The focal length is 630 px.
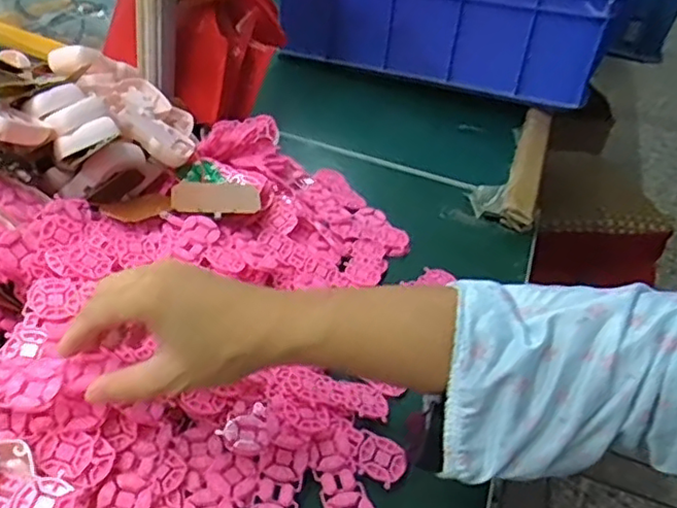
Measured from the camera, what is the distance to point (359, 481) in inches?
16.00

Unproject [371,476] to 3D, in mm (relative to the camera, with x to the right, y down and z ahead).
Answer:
(20, 144, 413)

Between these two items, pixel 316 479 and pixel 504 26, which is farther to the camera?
pixel 504 26

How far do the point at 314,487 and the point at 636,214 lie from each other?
0.983m

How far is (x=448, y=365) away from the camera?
34.5cm

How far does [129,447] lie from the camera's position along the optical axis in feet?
1.240

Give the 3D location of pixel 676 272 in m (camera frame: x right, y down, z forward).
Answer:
(1.007, 0.057, 2.043)

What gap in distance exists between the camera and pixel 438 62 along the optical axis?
86.2cm

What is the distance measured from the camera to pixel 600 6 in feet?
2.484

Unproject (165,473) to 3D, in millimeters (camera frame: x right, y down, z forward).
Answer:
(-106, 134, 377)

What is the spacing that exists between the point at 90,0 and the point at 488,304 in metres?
0.763

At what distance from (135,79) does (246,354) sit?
0.406m

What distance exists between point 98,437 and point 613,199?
1081 millimetres

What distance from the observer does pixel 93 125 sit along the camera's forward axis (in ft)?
1.584

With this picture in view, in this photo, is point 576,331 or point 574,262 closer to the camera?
point 576,331

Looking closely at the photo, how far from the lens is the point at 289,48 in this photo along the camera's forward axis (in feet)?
3.196

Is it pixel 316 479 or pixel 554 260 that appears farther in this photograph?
pixel 554 260

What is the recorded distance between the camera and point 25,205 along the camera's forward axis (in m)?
0.456

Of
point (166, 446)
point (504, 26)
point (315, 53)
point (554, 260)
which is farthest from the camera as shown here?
point (554, 260)

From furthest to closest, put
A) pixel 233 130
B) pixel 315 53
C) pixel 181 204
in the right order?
pixel 315 53 → pixel 233 130 → pixel 181 204

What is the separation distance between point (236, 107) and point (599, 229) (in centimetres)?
72.0

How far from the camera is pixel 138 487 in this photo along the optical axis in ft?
1.191

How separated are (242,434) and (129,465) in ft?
0.240
